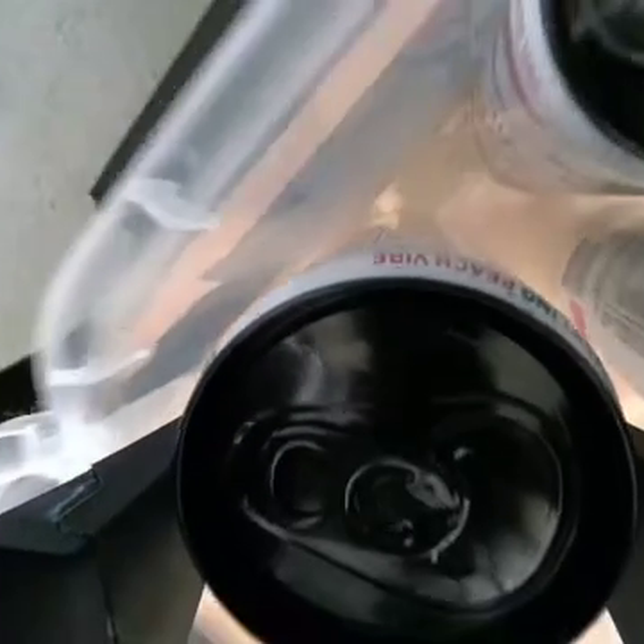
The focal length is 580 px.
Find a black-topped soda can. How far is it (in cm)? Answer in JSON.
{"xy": [406, 471], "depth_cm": 7.8}
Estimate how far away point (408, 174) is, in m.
0.235
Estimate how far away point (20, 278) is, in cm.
113.4
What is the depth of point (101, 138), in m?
1.025
